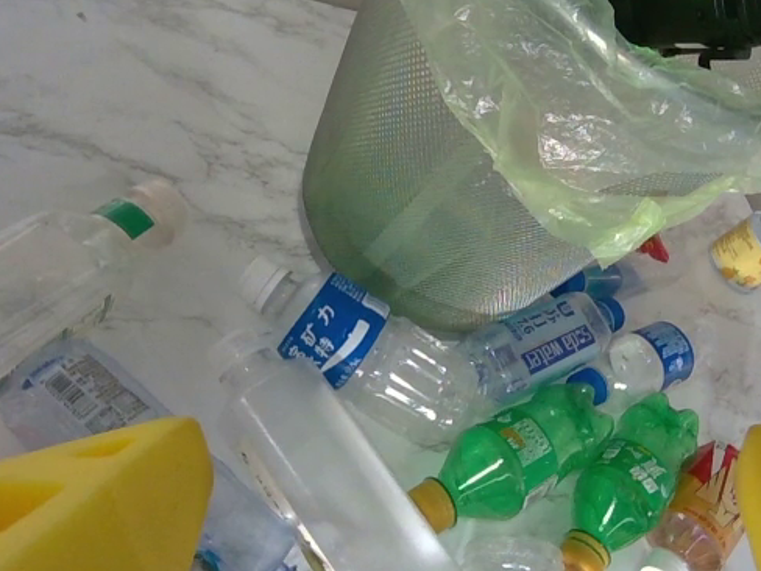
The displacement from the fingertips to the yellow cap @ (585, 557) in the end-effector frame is seven centimetres to the right, twenty-eight centimetres down and eighteen centimetres forward.
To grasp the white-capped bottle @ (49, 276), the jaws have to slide left.
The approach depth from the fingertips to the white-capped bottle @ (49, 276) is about twenty centimetres.
